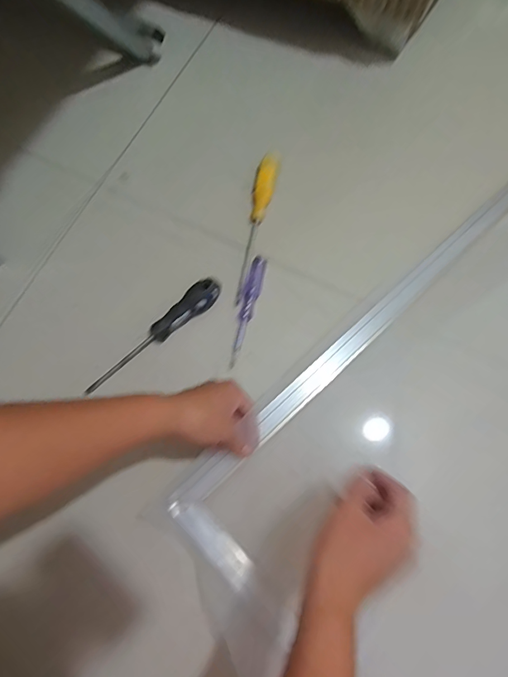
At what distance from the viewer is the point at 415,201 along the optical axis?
0.755 metres

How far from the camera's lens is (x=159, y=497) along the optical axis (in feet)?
1.639

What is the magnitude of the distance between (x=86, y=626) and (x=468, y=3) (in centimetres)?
105.5

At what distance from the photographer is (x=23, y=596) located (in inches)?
18.90

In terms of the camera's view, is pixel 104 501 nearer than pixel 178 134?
Yes

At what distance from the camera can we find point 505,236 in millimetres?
639

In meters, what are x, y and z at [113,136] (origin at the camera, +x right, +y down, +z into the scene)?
(-0.211, -0.303, 0.657)

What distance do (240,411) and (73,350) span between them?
0.295 m

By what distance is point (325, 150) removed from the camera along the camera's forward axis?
0.718 meters

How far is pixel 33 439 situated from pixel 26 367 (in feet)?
1.138

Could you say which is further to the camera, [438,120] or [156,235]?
[438,120]

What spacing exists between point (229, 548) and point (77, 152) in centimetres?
58.1

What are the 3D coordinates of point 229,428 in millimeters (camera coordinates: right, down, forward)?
(-24, 87, 426)

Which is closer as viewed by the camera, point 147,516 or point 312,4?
point 147,516

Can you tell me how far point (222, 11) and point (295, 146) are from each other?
0.875ft

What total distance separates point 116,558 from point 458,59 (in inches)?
35.72

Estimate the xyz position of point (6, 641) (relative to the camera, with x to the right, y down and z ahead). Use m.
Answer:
(-0.265, 0.325, 0.469)

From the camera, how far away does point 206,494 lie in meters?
0.500

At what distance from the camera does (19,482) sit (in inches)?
11.14

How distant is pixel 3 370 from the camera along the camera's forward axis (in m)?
0.584

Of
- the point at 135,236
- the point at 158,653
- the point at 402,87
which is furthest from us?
the point at 402,87

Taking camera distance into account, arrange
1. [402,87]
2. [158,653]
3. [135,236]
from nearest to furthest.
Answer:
[158,653] < [135,236] < [402,87]

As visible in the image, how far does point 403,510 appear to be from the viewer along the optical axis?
1.161ft
